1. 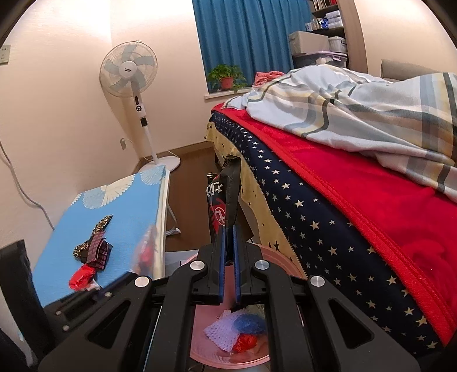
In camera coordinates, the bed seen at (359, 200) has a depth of 0.168 m.
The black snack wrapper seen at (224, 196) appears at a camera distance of 0.131 m.
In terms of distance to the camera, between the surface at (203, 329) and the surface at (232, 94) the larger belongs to the surface at (232, 94).
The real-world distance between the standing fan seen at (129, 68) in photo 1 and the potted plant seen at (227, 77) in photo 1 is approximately 1.012 m.
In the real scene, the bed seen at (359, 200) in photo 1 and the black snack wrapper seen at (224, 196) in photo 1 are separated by 0.161 m, point to point.
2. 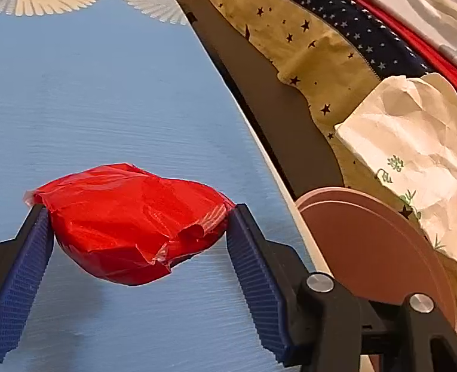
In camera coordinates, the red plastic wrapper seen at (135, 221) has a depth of 0.108 m.
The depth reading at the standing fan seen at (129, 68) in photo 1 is 0.884 m.
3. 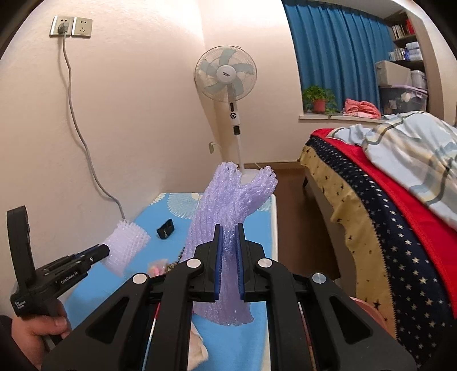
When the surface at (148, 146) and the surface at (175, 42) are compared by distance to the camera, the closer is the surface at (148, 146).
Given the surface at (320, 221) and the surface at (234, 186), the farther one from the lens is the surface at (320, 221).
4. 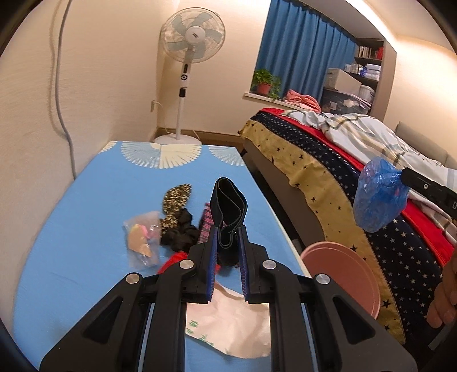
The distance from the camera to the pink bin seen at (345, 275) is 0.355 m.
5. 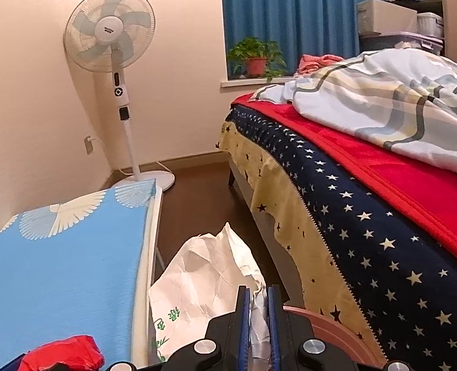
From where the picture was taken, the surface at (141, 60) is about 1.400 m away.
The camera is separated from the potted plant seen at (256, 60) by 1.722 m.
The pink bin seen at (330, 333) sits 0.275 m from the camera.
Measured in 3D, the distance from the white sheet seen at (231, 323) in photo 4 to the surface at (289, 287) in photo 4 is 0.164 m.
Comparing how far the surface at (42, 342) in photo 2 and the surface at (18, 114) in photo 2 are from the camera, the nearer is the surface at (42, 342) in photo 2.
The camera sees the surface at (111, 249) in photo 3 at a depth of 0.203 m.
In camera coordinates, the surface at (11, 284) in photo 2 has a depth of 0.075 m.
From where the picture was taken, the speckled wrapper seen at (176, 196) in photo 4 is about 0.349 m away.
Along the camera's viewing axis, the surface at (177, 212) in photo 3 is 0.583 m out.
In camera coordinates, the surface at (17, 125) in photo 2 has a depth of 0.248 m.
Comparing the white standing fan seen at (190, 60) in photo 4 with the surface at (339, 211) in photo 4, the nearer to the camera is the surface at (339, 211) in photo 4.
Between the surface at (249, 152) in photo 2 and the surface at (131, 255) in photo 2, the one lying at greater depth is the surface at (249, 152) in photo 2.
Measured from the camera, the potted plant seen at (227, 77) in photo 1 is 1.588 m away.
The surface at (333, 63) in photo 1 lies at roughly 1.469 m from the camera.
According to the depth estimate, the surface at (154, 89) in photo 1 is 1.294 m from the camera.
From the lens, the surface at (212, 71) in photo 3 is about 1.022 m away.
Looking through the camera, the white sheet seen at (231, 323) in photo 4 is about 0.167 m away.
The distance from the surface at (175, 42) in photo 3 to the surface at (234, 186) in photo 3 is 1.120 m.
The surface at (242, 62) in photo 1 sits 1.866 m from the camera.
